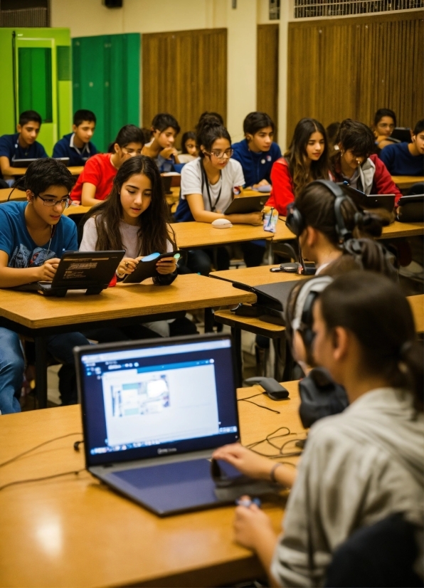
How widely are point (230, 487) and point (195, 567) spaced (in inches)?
11.1

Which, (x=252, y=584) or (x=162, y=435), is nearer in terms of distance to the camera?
(x=162, y=435)

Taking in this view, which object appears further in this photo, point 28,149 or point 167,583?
point 28,149

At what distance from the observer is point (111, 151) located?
611 centimetres

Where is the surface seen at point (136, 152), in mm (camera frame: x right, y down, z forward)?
(-528, -984, 5648)

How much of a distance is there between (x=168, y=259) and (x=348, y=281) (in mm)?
2169

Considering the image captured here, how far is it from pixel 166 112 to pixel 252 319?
7182mm

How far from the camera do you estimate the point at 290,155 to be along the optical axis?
17.1 feet

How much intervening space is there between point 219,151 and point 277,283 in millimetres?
1915

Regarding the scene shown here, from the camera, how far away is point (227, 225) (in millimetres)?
4914

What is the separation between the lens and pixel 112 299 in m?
3.33

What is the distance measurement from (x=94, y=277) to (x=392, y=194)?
2.36 metres

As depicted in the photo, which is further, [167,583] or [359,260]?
[359,260]

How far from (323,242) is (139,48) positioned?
27.9ft

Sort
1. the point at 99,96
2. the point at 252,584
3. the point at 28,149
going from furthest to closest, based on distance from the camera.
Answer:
the point at 99,96
the point at 28,149
the point at 252,584

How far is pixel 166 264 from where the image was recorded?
3.51 meters

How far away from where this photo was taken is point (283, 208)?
527 cm

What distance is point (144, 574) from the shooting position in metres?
1.39

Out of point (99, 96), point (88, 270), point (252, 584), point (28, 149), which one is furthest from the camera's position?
point (99, 96)

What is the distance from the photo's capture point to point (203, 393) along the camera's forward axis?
5.97ft

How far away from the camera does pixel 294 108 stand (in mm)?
9141

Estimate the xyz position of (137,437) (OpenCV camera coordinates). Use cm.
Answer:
(-16, 31, 178)

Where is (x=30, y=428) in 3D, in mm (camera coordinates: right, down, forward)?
(-457, 338, 2045)
